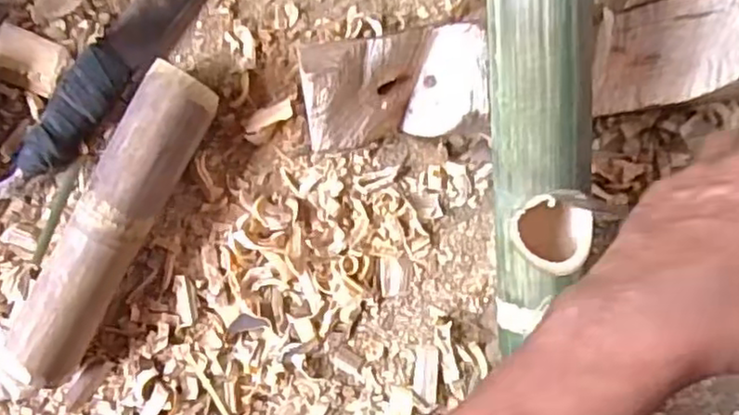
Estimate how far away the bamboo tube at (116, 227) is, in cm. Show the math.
Edges: (192, 76), (12, 396)
Real span ≈ 25.6 cm
Span in pixels = √((192 − 12)² + (396 − 76)²) = 367 px
Focal length ≈ 670 px
Depth = focal length × real span ÷ span in pixels = 670 × 25.6 ÷ 367 = 46.7 cm
